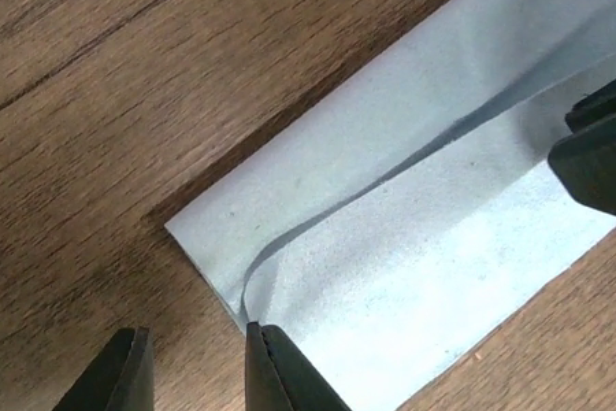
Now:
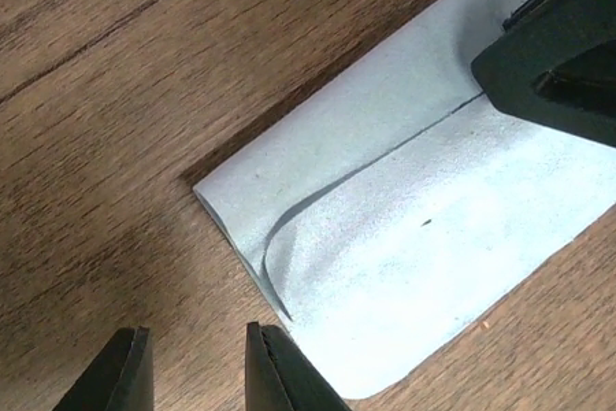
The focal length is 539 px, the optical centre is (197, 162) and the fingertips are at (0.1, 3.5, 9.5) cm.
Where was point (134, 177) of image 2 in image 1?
[103, 213]
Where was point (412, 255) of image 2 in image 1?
[401, 287]
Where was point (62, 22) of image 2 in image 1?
[21, 50]
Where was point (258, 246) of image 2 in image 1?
[235, 284]
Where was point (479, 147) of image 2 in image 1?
[478, 179]
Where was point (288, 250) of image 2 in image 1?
[268, 287]
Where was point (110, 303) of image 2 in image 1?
[80, 345]
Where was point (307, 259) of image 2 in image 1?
[288, 297]
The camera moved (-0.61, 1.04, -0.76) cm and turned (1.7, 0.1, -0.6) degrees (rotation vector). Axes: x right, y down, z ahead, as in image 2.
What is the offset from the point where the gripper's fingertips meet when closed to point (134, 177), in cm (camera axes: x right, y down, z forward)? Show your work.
Match in image 1: (103, 213)
Lens distortion: small
With the camera's turn undone = (103, 213) rotated by (-1.7, -0.1, 0.6) degrees = (101, 228)
Parallax in y = 228 - 177 = 51 px
Pixels from centre = 228 - 162 = 66 px
Depth = (focal length · move down - pixels from centre · move ahead) / parallax = (539 · 1.04 - 66 · (-0.76)) / 51 = (560.56 - (-50.16)) / 51 = 610.72 / 51 = 12.0 cm
Right of the camera = (x - centre x) · depth / focal length = (134 - 197) · 12.0 / 539 = -1.4 cm
Down from the camera = (y - centre y) · depth / focal length = (177 - 162) · 12.0 / 539 = 0.3 cm
Offset = (right, down, depth) - fingertips = (-1.4, 0.3, 12.0) - (0.1, 3.5, 9.5) = (-1.5, -3.2, 2.5) cm
Between the fingers? no
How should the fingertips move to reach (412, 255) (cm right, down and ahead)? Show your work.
Match in image 1: (401, 287)
Lens distortion: small
With the camera's turn undone = (401, 287) rotated by (-1.7, -0.1, 0.6) degrees = (400, 306)
Parallax in y = 306 - 255 = 51 px
Pixels from centre = 306 - 162 = 144 px
Depth = (focal length · move down - pixels from centre · move ahead) / parallax = (539 · 1.04 - 144 · (-0.76)) / 51 = (560.56 - (-109.44)) / 51 = 670 / 51 = 13.1 cm
Right of the camera = (x - centre x) · depth / focal length = (412 - 197) · 13.1 / 539 = 5.2 cm
Down from the camera = (y - centre y) · depth / focal length = (255 - 162) · 13.1 / 539 = 2.3 cm
Offset = (right, down, depth) - fingertips = (5.2, 2.3, 13.1) - (0.1, 3.5, 9.5) = (5.1, -1.2, 3.6) cm
Between the fingers? no
